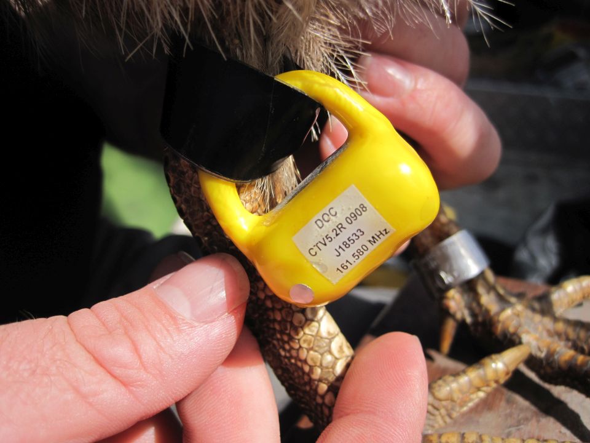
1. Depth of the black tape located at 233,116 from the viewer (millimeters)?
142 millimeters
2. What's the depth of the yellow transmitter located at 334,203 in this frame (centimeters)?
14.1 centimeters
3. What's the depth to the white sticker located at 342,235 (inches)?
5.6 inches
